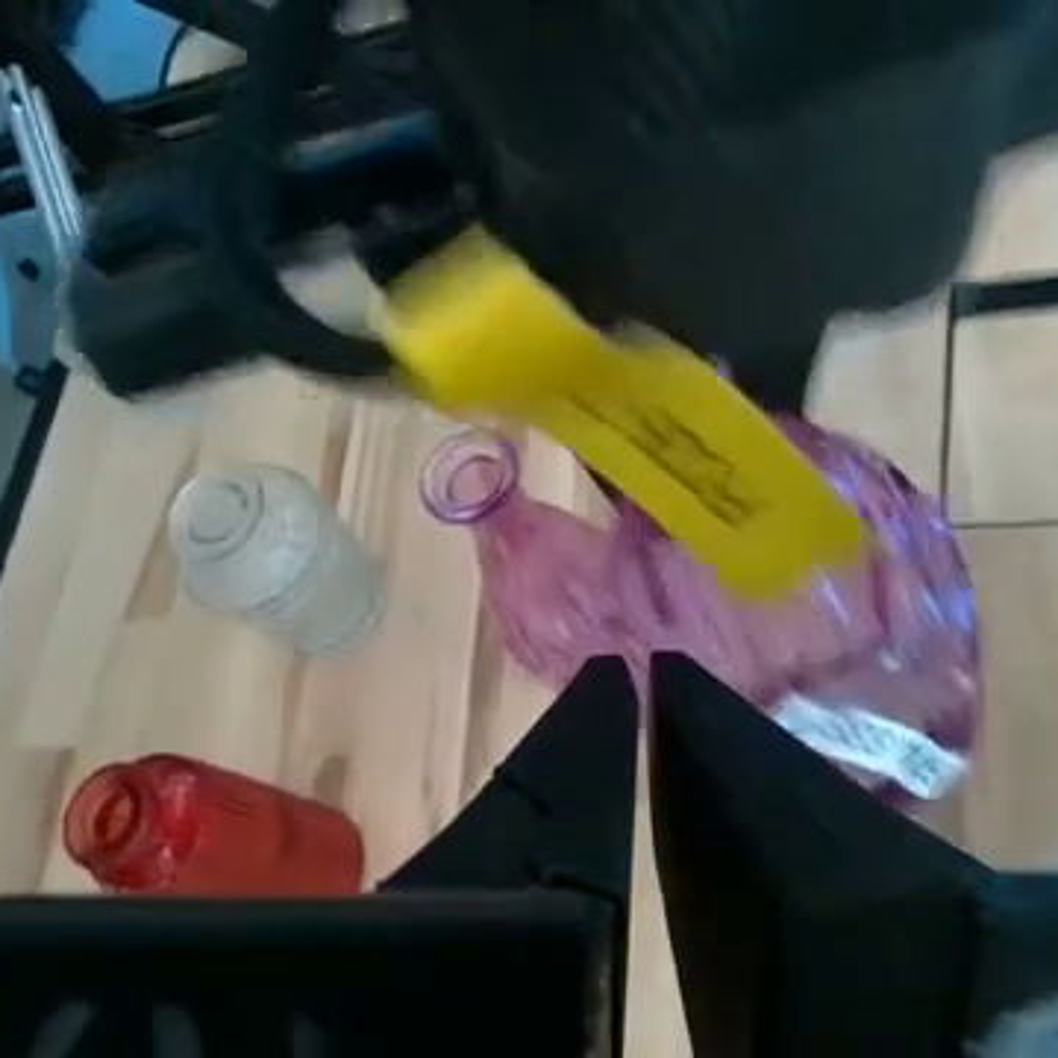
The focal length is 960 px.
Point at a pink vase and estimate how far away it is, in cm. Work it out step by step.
Location: (551, 606)
Edge pixels: (482, 575), (582, 520)
Size in pixels = √((582 − 482)² + (575 − 520)²) = 114 px
Physical size ≈ 4.5 cm
Distance from the camera = focal length × physical size / size in pixels = 960 × 4.5 / 114 = 37.9 cm
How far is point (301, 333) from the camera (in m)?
0.139
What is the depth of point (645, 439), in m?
0.120
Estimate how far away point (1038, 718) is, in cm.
31.8
